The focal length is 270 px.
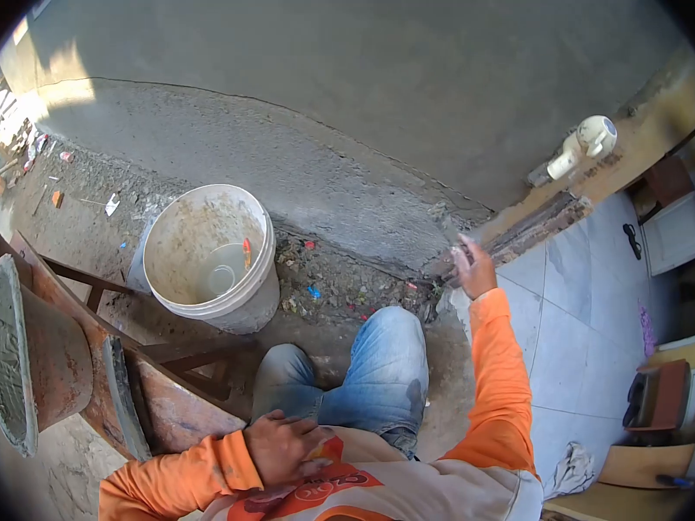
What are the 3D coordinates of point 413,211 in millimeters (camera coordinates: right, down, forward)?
(140, -105, 554)

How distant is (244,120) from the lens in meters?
0.461

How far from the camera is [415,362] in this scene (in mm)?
490

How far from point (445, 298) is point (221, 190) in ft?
2.299

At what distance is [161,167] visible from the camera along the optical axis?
798 mm

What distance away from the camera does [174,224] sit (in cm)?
57.2

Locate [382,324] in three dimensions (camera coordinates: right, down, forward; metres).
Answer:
(0.073, 0.136, 0.552)

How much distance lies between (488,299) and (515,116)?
0.278 meters

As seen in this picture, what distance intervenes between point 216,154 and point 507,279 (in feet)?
3.273

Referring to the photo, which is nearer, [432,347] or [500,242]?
[500,242]

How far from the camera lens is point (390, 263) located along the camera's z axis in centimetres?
84.3

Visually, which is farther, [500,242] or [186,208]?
[186,208]

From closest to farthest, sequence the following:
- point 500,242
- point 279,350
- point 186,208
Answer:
point 500,242 → point 186,208 → point 279,350

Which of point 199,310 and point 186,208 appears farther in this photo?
point 186,208

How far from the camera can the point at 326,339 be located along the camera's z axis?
2.481 ft

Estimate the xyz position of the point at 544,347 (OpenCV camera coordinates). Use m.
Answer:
(0.709, 0.309, 0.727)

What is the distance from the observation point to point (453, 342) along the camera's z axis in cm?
71.3

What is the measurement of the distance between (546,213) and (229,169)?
2.502ft

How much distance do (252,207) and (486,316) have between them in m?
0.541

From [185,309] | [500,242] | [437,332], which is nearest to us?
[185,309]

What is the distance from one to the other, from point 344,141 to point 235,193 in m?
0.305

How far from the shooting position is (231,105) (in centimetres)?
42.6

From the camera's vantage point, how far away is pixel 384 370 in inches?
18.93
